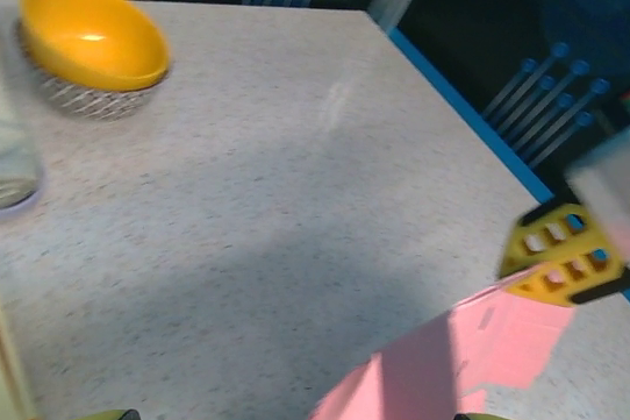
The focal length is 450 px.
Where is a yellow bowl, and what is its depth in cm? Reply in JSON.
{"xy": [92, 37], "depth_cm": 38.2}
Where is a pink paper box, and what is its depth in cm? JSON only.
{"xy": [469, 350], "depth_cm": 28.9}
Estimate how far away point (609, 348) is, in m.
0.505
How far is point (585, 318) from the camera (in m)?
0.519
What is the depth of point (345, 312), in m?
0.393
